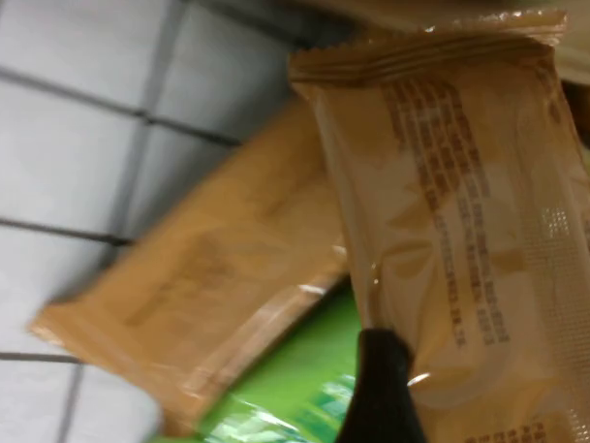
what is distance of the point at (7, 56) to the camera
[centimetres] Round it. 18
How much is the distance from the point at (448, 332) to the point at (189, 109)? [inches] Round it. 5
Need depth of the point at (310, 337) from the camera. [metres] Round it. 0.21
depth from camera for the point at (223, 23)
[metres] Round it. 0.21
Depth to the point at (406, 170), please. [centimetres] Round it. 11
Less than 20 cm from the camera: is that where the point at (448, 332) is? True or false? True
